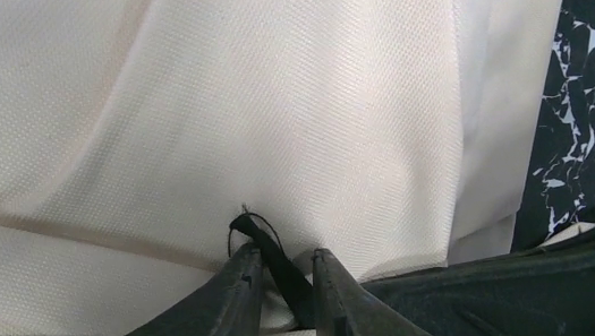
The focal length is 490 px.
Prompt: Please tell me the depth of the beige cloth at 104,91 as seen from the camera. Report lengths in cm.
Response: Approx. 11.5 cm.

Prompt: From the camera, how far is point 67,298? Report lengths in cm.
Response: Approx. 12.2 cm.

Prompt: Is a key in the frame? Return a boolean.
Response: False

